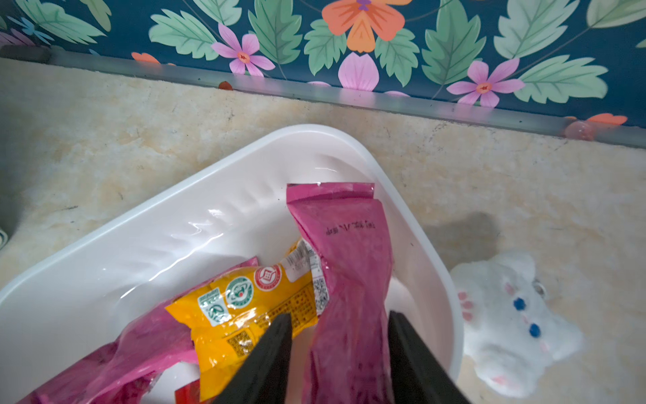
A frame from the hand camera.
If x increases rightward in the image, is the image x of the magenta pink packet near (349, 266) minus the image x of the yellow packet near (244, 315) negative or positive?
Answer: positive
Scanning the picture left to right like English text, which would you reach first, the yellow packet near (244, 315) or the magenta pink packet near (349, 266)?
Answer: the yellow packet
